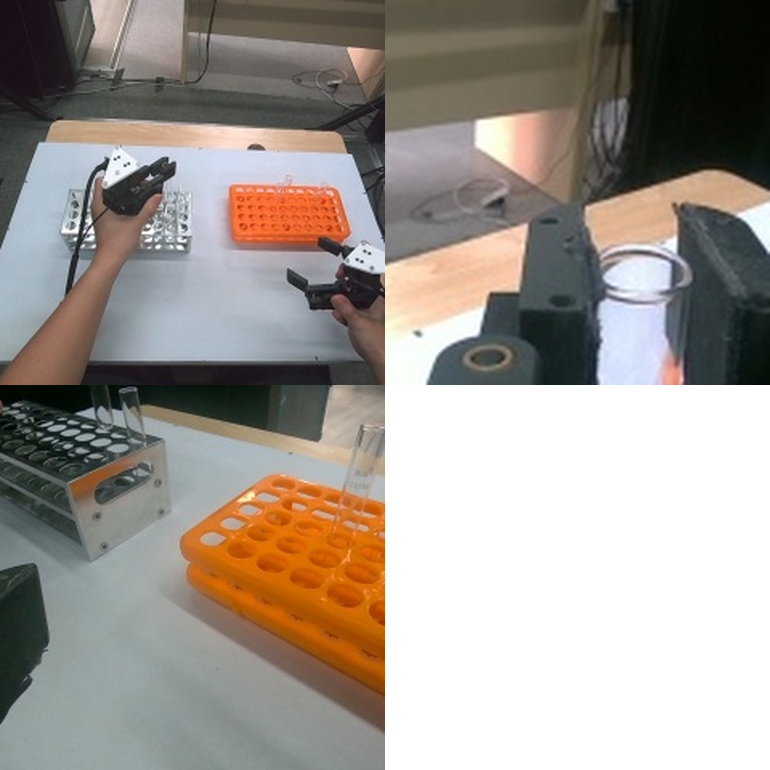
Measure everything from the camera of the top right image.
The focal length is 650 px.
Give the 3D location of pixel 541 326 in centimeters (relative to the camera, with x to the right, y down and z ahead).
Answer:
(-0.4, 1.7, 7.9)

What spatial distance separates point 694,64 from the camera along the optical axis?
1.440m

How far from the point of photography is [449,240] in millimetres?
1778

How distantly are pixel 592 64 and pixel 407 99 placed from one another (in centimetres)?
51.9

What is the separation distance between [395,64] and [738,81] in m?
0.780

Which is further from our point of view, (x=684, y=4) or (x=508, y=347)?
(x=684, y=4)

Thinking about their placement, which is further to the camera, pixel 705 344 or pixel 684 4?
pixel 684 4

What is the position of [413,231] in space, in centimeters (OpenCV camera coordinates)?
(-45.9, 11.1, 180.5)

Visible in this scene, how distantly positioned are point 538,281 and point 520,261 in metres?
0.386

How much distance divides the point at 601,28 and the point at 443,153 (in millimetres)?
829

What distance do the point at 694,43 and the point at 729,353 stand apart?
140.8 centimetres

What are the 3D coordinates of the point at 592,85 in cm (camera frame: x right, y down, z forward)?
(4.1, -29.3, 183.1)

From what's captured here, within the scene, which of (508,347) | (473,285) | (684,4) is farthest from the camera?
(684,4)

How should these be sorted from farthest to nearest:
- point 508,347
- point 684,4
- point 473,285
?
1. point 684,4
2. point 473,285
3. point 508,347

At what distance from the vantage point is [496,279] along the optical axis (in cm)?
44.4

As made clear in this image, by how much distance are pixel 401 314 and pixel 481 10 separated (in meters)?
1.319

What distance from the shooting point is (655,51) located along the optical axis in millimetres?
1435

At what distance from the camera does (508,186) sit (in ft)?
7.027

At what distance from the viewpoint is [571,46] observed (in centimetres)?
180.9

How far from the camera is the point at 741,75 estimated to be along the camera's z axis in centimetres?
141.1

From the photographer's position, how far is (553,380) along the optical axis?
8.0cm

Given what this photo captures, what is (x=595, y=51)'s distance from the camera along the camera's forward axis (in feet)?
5.902
